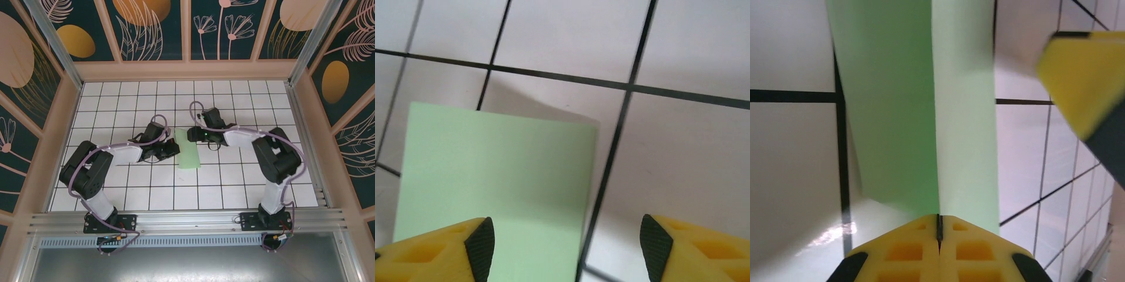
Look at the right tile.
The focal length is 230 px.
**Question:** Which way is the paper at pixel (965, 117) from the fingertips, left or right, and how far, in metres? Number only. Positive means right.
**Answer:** 0.016

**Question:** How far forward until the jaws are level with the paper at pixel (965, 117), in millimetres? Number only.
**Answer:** 65

